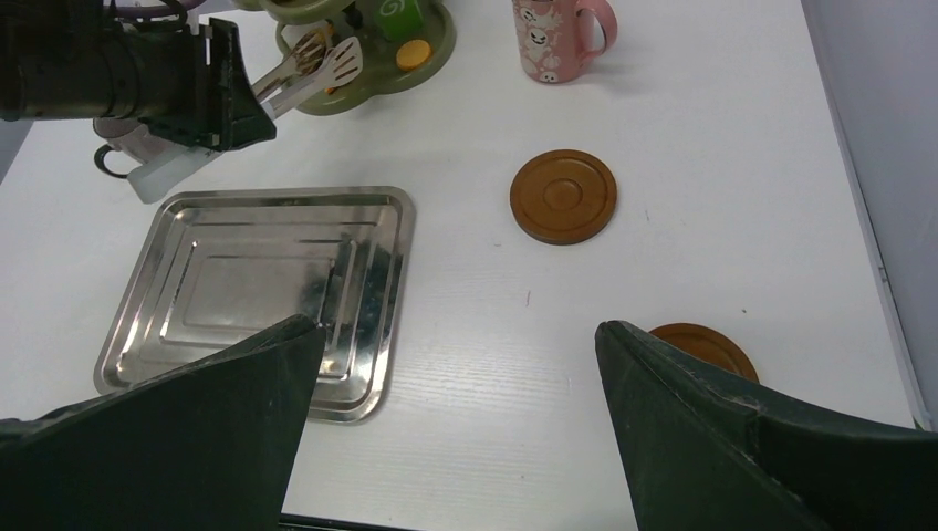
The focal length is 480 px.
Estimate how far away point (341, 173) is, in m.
0.579
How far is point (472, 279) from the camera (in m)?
0.487
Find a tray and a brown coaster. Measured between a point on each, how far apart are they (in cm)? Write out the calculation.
Tray: at (256, 257), depth ~ 55.5 cm
Brown coaster: at (564, 194), depth ~ 49.5 cm
Gap in the image plane ~ 35.3 cm
Depth gap = 55.5 - 49.5 = 6.0 cm
Total distance = sqrt(gap in the image plane**2 + depth gap**2) = sqrt(35.3**2 + 6.0**2) = 35.8 cm
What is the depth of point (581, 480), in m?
0.395
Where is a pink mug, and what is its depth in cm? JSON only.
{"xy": [552, 21], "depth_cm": 48.1}
